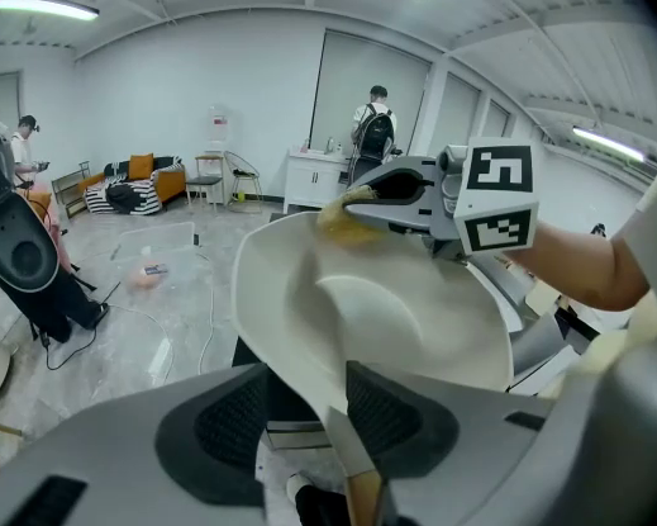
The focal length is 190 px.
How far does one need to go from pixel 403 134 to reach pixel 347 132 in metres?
0.895

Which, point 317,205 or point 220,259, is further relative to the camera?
point 317,205

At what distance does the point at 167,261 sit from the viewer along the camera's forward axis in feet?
3.340

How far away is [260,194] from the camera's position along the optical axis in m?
2.690

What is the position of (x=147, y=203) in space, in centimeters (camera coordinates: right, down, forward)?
(-229.1, -80.7, 177.4)

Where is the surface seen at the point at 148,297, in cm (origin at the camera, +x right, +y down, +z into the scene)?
(-124.8, 23.2, 98.4)

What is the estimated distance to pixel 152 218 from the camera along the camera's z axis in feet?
5.828

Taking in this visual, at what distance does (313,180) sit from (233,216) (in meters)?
1.091

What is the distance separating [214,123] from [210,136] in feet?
0.570

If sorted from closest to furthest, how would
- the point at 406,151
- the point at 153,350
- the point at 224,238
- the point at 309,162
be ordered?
the point at 153,350
the point at 224,238
the point at 309,162
the point at 406,151

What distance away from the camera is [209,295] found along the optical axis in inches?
45.77

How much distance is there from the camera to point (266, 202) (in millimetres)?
2698

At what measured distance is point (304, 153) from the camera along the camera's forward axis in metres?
2.095

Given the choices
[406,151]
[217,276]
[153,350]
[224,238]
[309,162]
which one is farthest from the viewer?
[406,151]

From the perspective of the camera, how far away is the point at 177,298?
1.063 meters

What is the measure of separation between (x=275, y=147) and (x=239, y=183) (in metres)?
0.729

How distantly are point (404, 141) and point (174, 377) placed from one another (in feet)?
12.341

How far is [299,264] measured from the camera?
0.860 feet

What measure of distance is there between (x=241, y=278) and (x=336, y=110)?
3.048 metres

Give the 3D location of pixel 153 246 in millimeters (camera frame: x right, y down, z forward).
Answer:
(-1395, -149, 1170)

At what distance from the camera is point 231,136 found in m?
2.167

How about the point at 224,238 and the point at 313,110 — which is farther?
the point at 313,110
